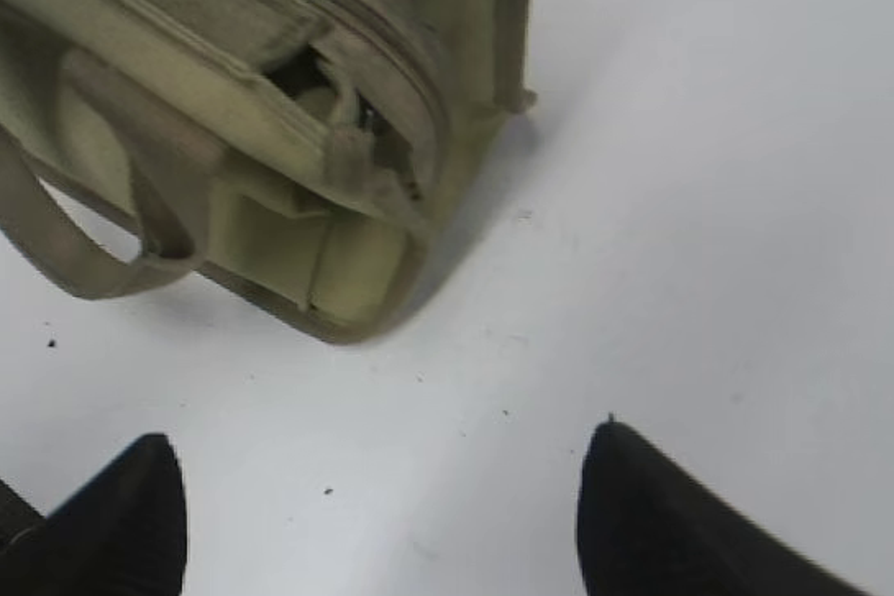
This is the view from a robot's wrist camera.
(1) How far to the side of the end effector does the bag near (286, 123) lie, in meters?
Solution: About 0.022 meters to the left, I think.
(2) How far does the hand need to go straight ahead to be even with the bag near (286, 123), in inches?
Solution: 4.2 inches along the approach axis.
